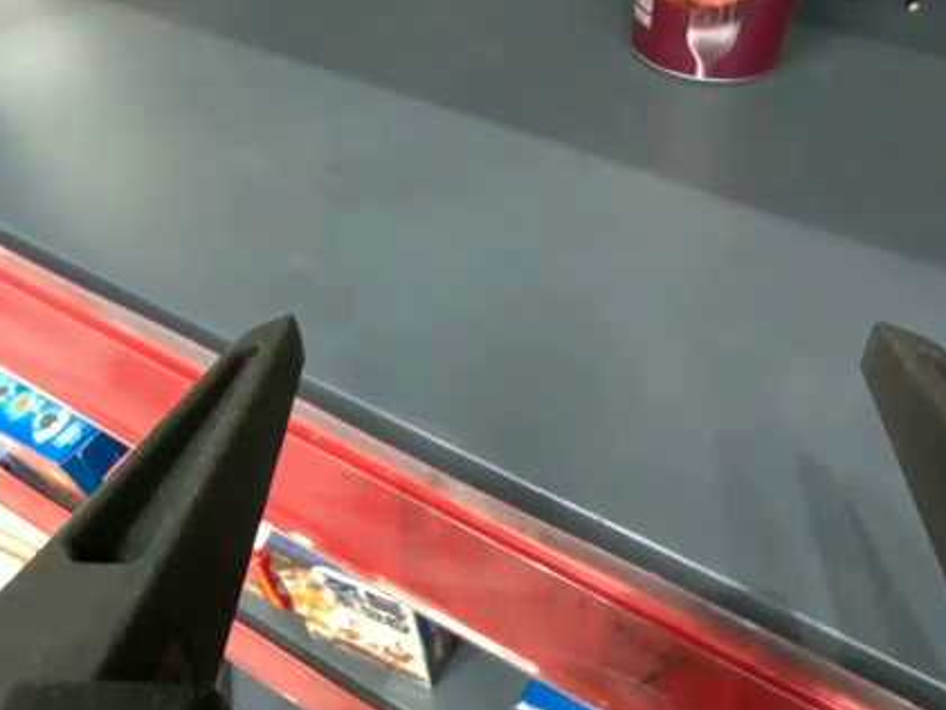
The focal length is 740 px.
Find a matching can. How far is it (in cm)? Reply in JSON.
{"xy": [722, 14], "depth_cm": 32.6}
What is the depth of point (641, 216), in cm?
26.9
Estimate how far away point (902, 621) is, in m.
0.168
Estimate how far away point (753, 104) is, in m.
0.326
